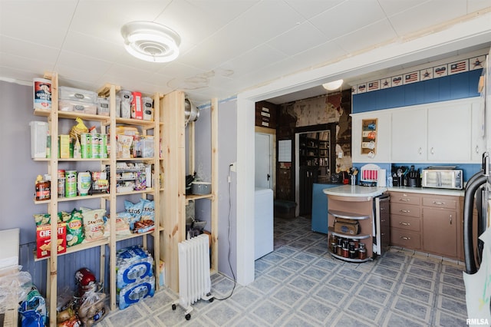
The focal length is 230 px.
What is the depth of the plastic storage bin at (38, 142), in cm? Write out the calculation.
Edge pixels: (38, 120), (39, 158)
Real size ≈ 31.9 cm
Apparent size = √((39 − 38)² + (158 − 120)²) = 38 px
Depth = focal length × real size / apparent size = 230 × 31.9 / 38 = 193.1 cm
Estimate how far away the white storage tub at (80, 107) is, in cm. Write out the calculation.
Edge pixels: (58, 105), (97, 109)
Real size ≈ 35.6 cm
Apparent size = √((97 − 58)² + (109 − 105)²) = 39 px
Depth = focal length × real size / apparent size = 230 × 35.6 / 39 = 209.9 cm
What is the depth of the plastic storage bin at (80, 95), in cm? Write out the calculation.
Edge pixels: (58, 92), (97, 96)
Real size ≈ 35.7 cm
Apparent size = √((97 − 58)² + (96 − 92)²) = 39 px
Depth = focal length × real size / apparent size = 230 × 35.7 / 39 = 210.5 cm
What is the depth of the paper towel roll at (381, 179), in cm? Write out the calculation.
Edge pixels: (382, 168), (381, 187)
Real size ≈ 30.0 cm
Apparent size = √((382 − 381)² + (187 − 168)²) = 19 px
Depth = focal length × real size / apparent size = 230 × 30.0 / 19 = 363.2 cm
